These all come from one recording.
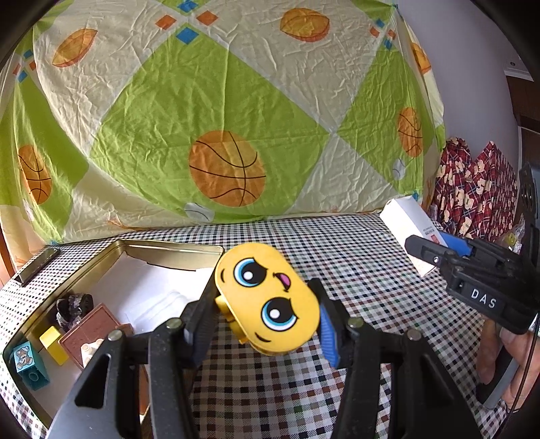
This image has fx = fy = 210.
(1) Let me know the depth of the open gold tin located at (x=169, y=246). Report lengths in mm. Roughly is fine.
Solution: The camera sees the open gold tin located at (x=169, y=246) at a depth of 279 mm.
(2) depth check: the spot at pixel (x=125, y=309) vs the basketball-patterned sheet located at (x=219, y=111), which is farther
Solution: Between the basketball-patterned sheet located at (x=219, y=111) and the spot at pixel (x=125, y=309), the one that lies farther from the camera is the basketball-patterned sheet located at (x=219, y=111).
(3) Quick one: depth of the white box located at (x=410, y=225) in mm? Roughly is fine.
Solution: Measured from the camera, the white box located at (x=410, y=225) is 154 mm away.
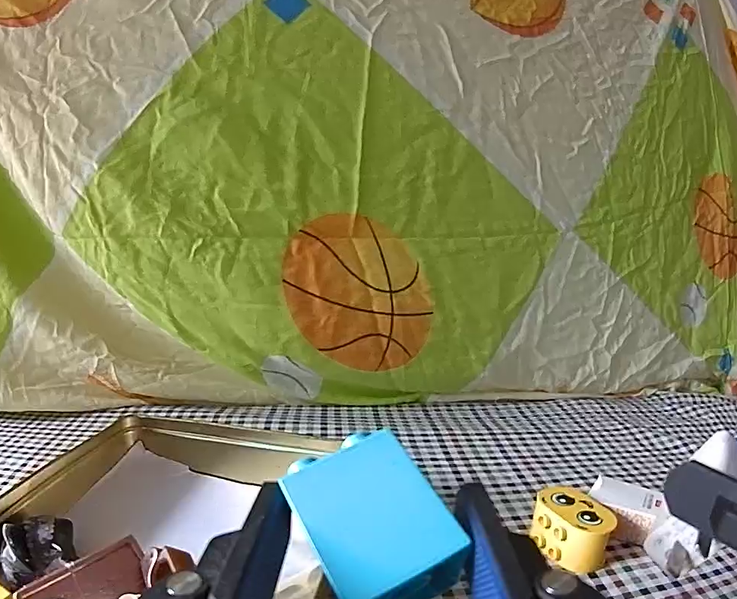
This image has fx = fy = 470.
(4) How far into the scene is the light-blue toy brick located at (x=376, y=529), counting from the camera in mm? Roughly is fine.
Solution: In this image, the depth of the light-blue toy brick located at (x=376, y=529) is roughly 93 mm.
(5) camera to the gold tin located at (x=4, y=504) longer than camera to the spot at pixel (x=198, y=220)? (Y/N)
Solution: N
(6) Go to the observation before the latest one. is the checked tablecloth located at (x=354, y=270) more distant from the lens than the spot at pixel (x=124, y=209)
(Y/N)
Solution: N
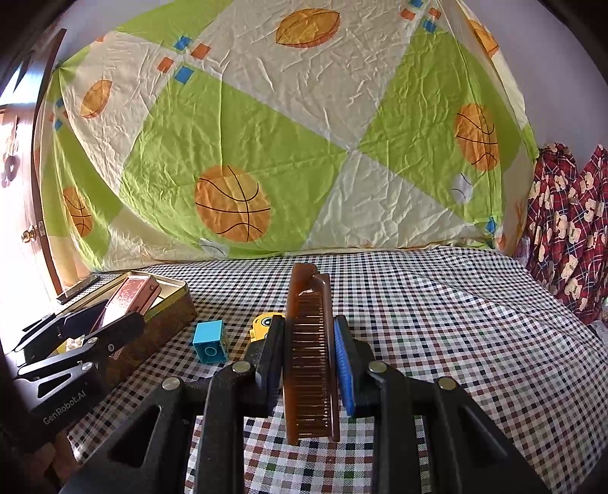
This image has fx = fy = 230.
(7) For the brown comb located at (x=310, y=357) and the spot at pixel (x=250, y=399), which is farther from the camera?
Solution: Of the brown comb located at (x=310, y=357) and the spot at pixel (x=250, y=399), the one farther from the camera is the brown comb located at (x=310, y=357).
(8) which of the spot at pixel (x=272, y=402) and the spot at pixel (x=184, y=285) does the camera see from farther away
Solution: Of the spot at pixel (x=272, y=402) and the spot at pixel (x=184, y=285), the one farther from the camera is the spot at pixel (x=184, y=285).
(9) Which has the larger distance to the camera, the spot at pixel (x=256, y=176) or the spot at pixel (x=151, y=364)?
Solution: Of the spot at pixel (x=256, y=176) and the spot at pixel (x=151, y=364), the one sitting further away is the spot at pixel (x=256, y=176).
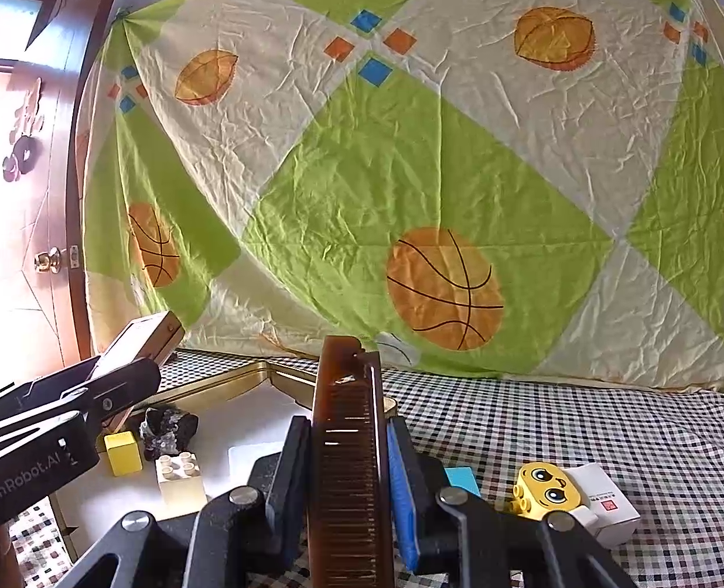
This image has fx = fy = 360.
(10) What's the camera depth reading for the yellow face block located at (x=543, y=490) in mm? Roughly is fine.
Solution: The estimated depth of the yellow face block located at (x=543, y=490) from the camera is 200 mm.
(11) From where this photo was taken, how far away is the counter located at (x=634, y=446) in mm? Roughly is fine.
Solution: From where the picture was taken, the counter located at (x=634, y=446) is about 277 mm away.
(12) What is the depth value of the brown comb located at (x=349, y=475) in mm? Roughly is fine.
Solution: The brown comb located at (x=349, y=475) lies at roughly 98 mm from the camera.
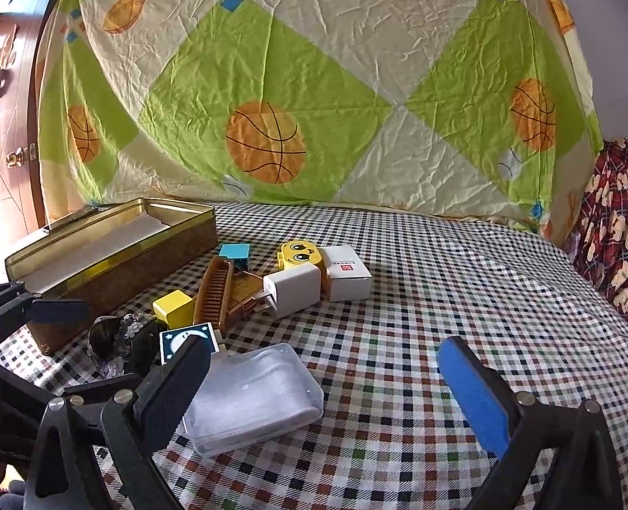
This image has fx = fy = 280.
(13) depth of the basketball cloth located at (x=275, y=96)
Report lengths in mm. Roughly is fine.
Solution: The z-distance from the camera to the basketball cloth located at (x=275, y=96) is 441 mm.
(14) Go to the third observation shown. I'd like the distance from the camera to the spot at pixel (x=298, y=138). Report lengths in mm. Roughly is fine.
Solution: By my estimate, the spot at pixel (x=298, y=138) is 387 mm from the camera.
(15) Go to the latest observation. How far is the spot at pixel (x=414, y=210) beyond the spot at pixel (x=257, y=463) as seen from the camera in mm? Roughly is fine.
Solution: Taking the spot at pixel (x=257, y=463) as the reference, the spot at pixel (x=414, y=210) is farther away by 396 mm.
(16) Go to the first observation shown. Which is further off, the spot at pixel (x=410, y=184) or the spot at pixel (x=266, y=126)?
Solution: Comparing how far the spot at pixel (x=410, y=184) and the spot at pixel (x=266, y=126) are from the camera, the farther is the spot at pixel (x=410, y=184).
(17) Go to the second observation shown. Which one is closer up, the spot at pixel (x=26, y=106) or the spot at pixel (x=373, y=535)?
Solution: Between the spot at pixel (x=26, y=106) and the spot at pixel (x=373, y=535), the lens is nearest to the spot at pixel (x=373, y=535).
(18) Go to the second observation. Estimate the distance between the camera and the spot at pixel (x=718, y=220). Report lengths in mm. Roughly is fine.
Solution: In camera coordinates, the spot at pixel (x=718, y=220) has a depth of 546 mm.
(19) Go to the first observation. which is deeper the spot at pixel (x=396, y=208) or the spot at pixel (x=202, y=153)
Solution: Between the spot at pixel (x=396, y=208) and the spot at pixel (x=202, y=153), the one lying at greater depth is the spot at pixel (x=202, y=153).
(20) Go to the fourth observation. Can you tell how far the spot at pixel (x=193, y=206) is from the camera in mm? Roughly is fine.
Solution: The camera is separated from the spot at pixel (x=193, y=206) by 569 mm.
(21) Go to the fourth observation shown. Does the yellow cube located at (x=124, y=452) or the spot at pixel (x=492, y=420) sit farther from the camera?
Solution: Comparing how far the yellow cube located at (x=124, y=452) and the spot at pixel (x=492, y=420) are from the camera, the farther is the spot at pixel (x=492, y=420).
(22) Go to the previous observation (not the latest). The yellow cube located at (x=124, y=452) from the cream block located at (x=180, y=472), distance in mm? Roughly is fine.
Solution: Measured in 3D, the distance from the yellow cube located at (x=124, y=452) to the cream block located at (x=180, y=472) is 88 mm.
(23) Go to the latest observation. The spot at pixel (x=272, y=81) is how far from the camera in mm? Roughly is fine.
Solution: By my estimate, the spot at pixel (x=272, y=81) is 428 mm from the camera.
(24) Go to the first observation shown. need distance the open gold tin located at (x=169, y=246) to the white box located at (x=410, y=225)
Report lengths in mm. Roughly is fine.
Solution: Going straight from the open gold tin located at (x=169, y=246) to the white box located at (x=410, y=225) covers 301 mm.
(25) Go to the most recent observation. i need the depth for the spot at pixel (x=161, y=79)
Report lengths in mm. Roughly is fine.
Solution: The distance between the lens and the spot at pixel (x=161, y=79) is 427 mm.
